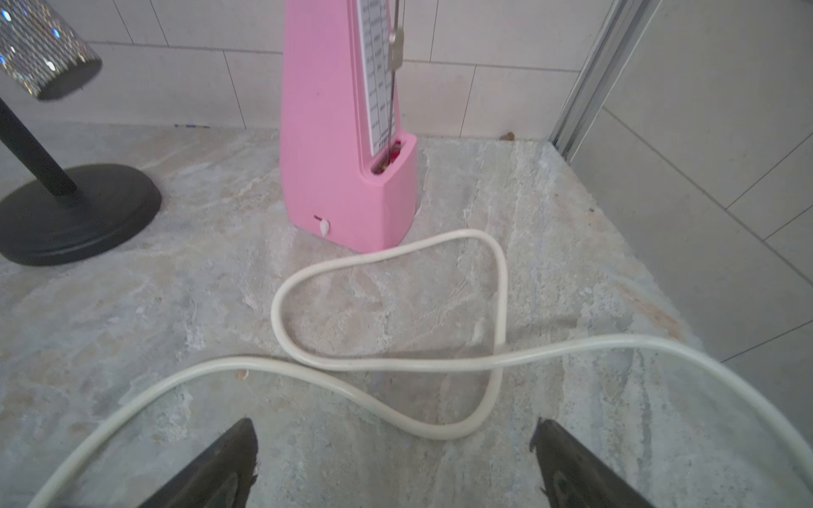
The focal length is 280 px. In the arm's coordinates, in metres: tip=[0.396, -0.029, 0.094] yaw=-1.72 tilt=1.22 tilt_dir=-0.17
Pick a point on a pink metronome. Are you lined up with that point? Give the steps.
Pink metronome: pixel (347, 131)
Spot straight below the gripper: (386, 480)
Error right in the image ≈ -0.034 m
Error up in the image ≈ 0.166 m
Image right, in the arm's axes = (cos(yaw), sin(yaw)) = (cos(-1.72), sin(-1.72)) = (-0.149, -0.989)
Image up, in the arm's axes = (-sin(yaw), cos(yaw)) = (0.989, -0.149)
Move = error right × image right + error up × image up = -0.034 × (-0.149, -0.989) + 0.166 × (0.989, -0.149) = (0.169, 0.009) m
New position = tip + move = (0.396, -0.029) + (0.169, 0.009) = (0.565, -0.020) m
Distance to move = √(0.169² + 0.009²) = 0.169 m
Lined up (within 0.02 m)? 0.169 ≥ 0.02, so no
